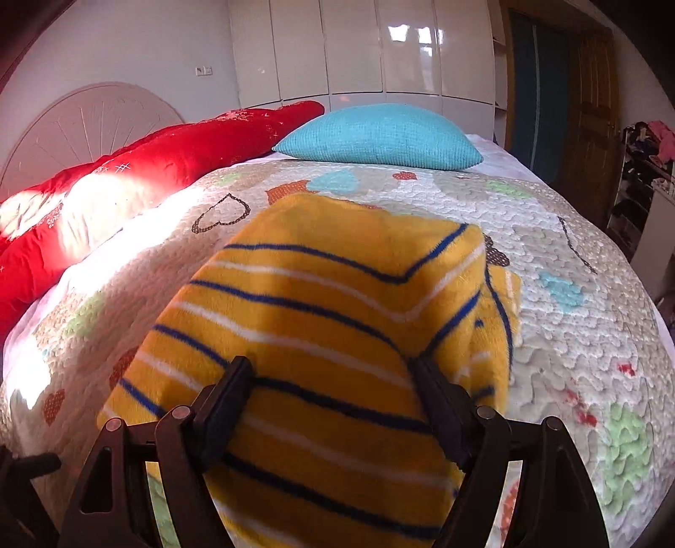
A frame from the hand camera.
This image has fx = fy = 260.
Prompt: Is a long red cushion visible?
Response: Yes

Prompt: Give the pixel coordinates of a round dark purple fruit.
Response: Not visible

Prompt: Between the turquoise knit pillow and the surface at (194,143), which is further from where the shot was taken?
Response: surface at (194,143)

